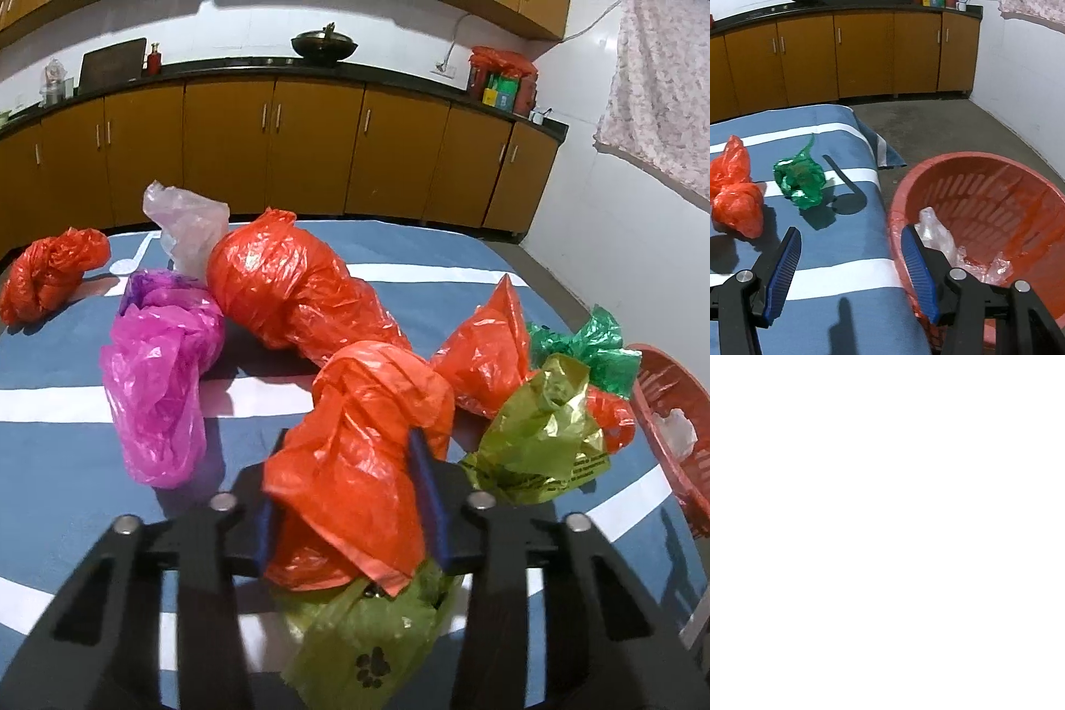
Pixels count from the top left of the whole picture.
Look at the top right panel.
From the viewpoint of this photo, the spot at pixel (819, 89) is 147.4 centimeters away.
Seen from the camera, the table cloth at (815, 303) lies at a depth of 15.2 centimeters.
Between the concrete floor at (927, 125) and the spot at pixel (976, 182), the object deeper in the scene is the concrete floor at (927, 125).
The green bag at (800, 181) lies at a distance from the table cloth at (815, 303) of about 11.1 centimeters.
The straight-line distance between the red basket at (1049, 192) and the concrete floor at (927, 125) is 122.8 centimeters.
